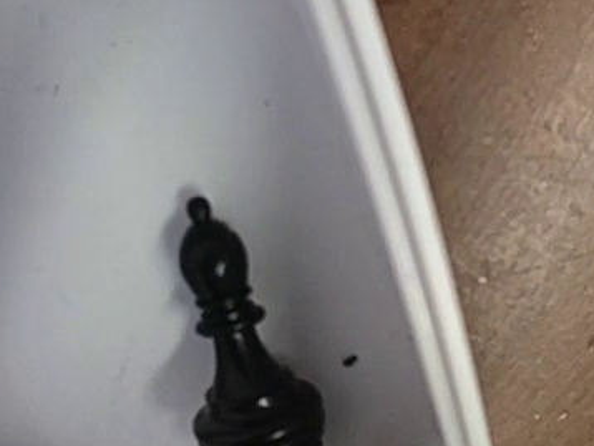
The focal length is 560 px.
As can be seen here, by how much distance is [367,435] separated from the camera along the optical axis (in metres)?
0.092

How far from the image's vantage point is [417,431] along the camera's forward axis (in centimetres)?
9.2

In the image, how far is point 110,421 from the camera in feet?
0.306

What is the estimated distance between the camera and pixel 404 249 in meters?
0.083

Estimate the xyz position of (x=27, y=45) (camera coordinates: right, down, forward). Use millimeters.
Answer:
(-40, -26, 74)

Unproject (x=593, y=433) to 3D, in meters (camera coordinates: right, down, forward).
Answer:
(0.058, 0.042, 0.095)

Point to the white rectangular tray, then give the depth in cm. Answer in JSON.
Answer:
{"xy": [332, 35], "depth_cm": 7.3}

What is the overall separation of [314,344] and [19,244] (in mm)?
50

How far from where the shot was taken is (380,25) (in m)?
0.074

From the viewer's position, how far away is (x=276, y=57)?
0.241 ft

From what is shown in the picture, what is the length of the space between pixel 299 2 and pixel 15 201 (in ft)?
0.174

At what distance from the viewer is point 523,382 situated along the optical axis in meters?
0.091

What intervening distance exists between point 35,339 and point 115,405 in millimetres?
18

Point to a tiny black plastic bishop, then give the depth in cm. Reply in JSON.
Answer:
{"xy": [226, 284], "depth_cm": 7.9}

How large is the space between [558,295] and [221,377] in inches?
2.21

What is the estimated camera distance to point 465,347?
8.9 centimetres
